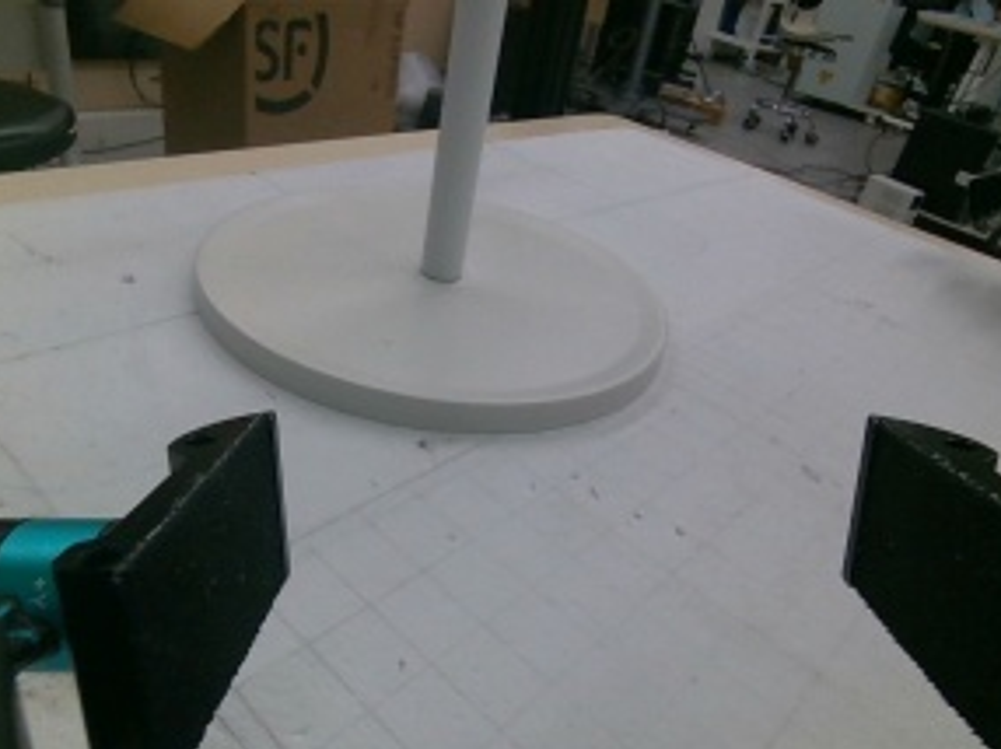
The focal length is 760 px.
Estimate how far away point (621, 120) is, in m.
0.728
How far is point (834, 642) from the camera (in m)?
0.217
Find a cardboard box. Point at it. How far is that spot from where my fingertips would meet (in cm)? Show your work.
Where the fingertips would meet: at (558, 470), depth ≈ 11.4 cm
Cardboard box: at (278, 64), depth ≈ 163.7 cm
Ahead = object depth − fingertip depth = 163.7 − 11.4 = 152.3 cm
Right of the fingertips ≈ -47.7 cm
Down from the fingertips ≈ -77.8 cm
Total distance = √(ahead² + right² + down²) = √(152.3² + (-47.7)² + (-77.8)²) = 177.5 cm
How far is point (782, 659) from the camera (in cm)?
20.7
